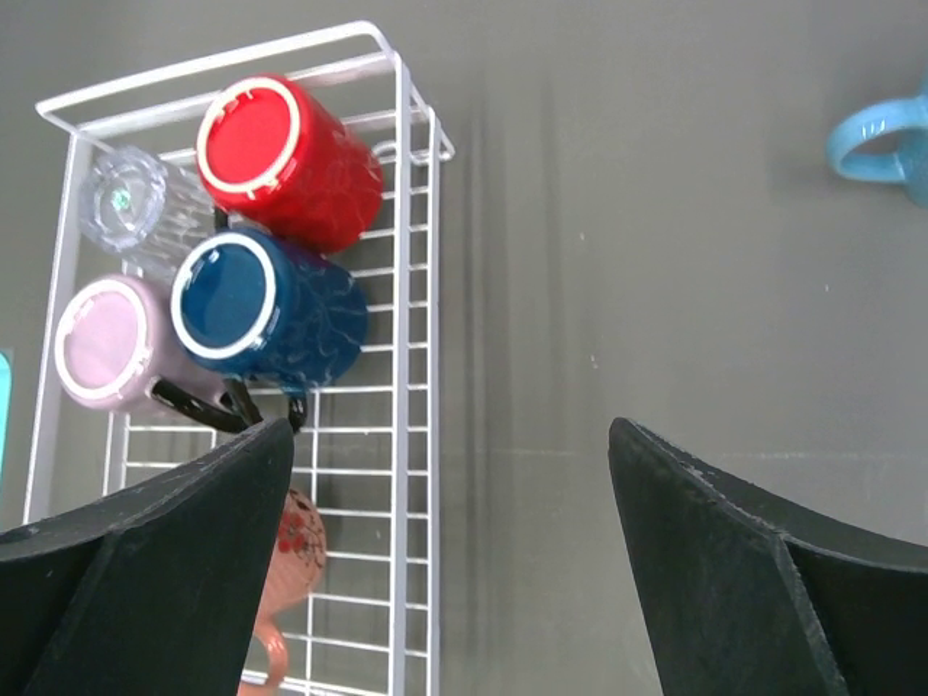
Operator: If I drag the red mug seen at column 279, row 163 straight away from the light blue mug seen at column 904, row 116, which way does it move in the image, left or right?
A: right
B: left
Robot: B
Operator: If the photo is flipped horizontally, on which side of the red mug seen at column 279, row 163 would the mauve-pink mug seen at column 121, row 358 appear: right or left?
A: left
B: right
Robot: B
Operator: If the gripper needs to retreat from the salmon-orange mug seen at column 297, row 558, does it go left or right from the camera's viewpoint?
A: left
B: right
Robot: B
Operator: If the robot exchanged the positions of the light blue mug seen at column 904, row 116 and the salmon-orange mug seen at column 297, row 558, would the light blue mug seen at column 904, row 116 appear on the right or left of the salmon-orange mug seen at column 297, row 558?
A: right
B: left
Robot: B
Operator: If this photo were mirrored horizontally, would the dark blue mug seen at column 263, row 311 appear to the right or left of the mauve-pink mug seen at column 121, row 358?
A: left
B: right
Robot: A
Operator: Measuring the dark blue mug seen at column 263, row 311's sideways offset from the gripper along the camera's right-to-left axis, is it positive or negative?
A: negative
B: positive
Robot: B
